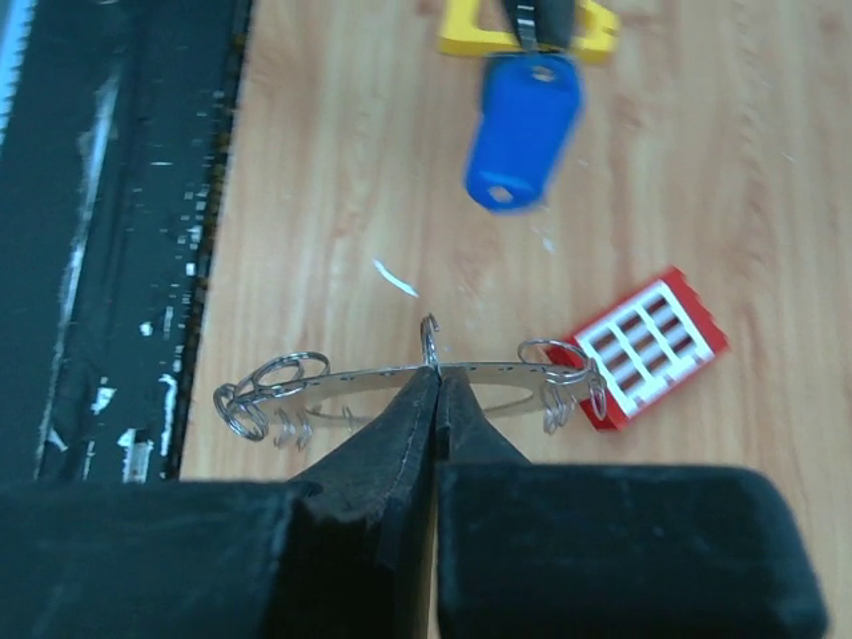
Question: If depth is the z coordinate along the optical axis, pointing away from the lens, is the depth of the red block located at column 654, row 338 higher than that of the blue-headed key located at column 533, row 83?
Answer: yes

Question: Should someone who says the red block located at column 654, row 338 appears left of the gripper in the wrist camera view be corrected?
Answer: yes

